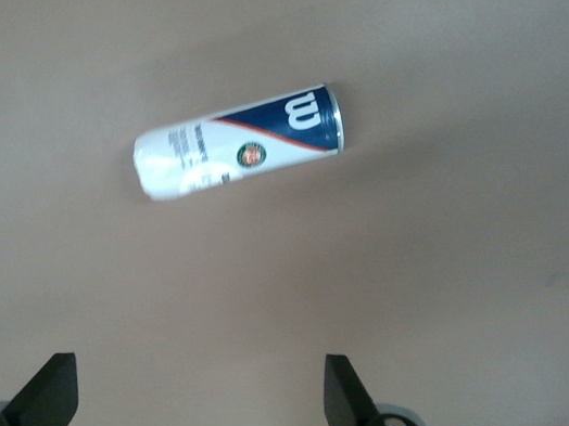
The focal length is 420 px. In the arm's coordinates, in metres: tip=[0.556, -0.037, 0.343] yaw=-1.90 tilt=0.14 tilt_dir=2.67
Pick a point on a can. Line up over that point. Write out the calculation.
Can: at (188, 156)
Going straight down, the gripper lands at: (224, 206)
Offset right in the picture ≈ -0.032 m
Offset up in the picture ≈ 0.066 m
Picture right, in the arm's axes = (cos(yaw), sin(yaw)) = (cos(-1.90), sin(-1.90)) = (-0.323, -0.946)
Picture up, in the arm's axes = (-sin(yaw), cos(yaw)) = (0.946, -0.323)
Move = offset right × picture right + offset up × picture up = -0.032 × (-0.323, -0.946) + 0.066 × (0.946, -0.323) = (0.073, 0.009) m
New position = tip + move = (0.556, -0.037) + (0.073, 0.009) = (0.629, -0.028) m
Length of the move = √(0.073² + 0.009²) = 0.074 m
Lined up before moving (within 0.02 m)? 0.074 ≥ 0.02, so no
